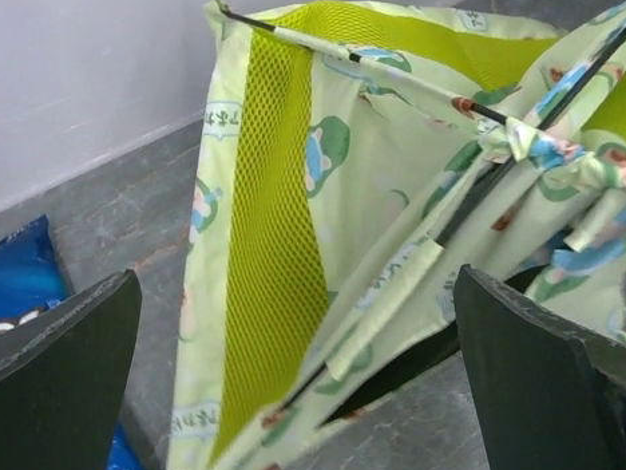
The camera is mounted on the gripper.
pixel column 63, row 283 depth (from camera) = 50.0cm
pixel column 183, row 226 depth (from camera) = 51.0cm
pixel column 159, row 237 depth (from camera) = 50.9cm
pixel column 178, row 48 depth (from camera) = 48.8cm
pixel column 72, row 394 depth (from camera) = 10.5cm
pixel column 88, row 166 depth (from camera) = 54.8cm
